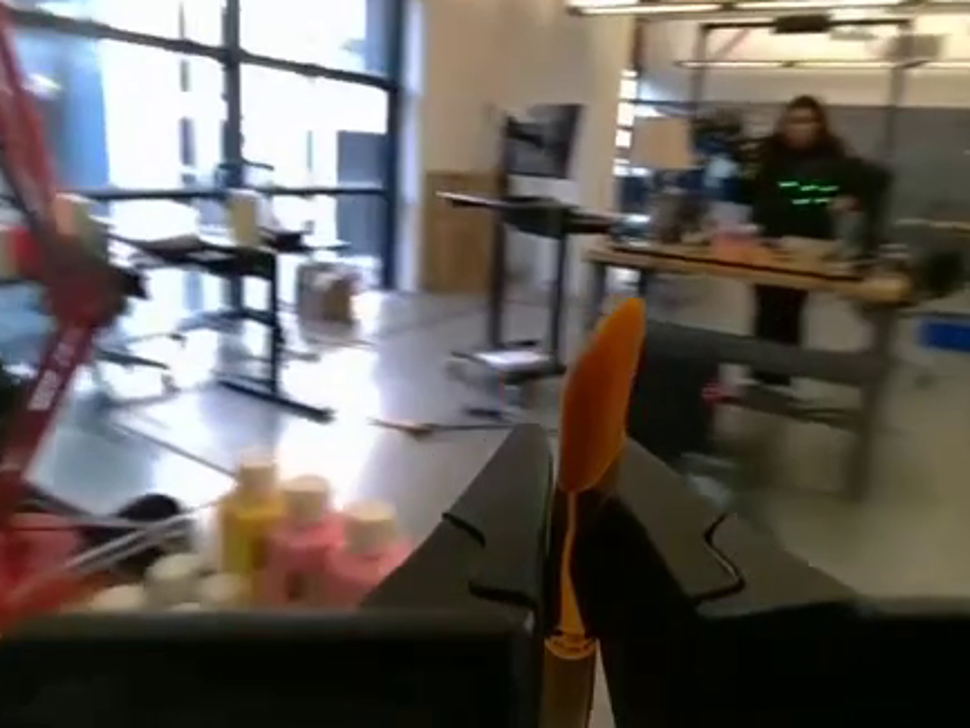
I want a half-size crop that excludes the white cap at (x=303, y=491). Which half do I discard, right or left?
left
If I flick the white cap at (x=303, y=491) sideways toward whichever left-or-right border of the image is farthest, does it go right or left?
right
